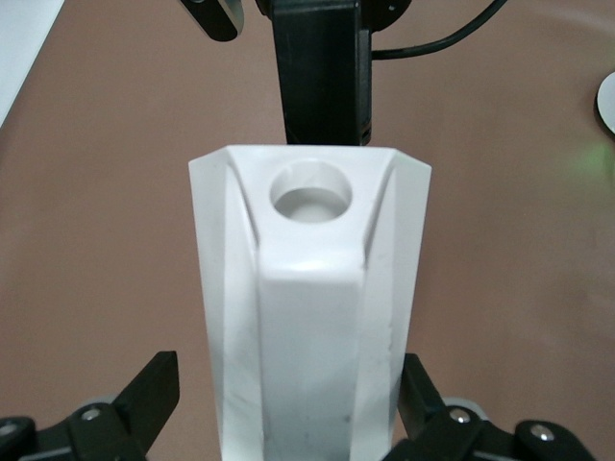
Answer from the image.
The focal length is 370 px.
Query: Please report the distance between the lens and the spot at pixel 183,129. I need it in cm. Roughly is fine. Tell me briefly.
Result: From the lens, the spot at pixel 183,129 is about 60cm away.
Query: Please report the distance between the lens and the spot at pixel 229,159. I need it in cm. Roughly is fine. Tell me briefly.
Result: From the lens, the spot at pixel 229,159 is about 11cm away.
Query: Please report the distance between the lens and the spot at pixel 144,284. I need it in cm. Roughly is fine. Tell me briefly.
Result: From the lens, the spot at pixel 144,284 is about 55cm away.
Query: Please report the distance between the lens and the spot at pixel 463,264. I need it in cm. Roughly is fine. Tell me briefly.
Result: From the lens, the spot at pixel 463,264 is about 58cm away.
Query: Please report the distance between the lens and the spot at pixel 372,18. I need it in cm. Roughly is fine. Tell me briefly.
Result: From the lens, the spot at pixel 372,18 is about 17cm away.
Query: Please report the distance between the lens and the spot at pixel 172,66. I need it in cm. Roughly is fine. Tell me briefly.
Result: From the lens, the spot at pixel 172,66 is about 62cm away.
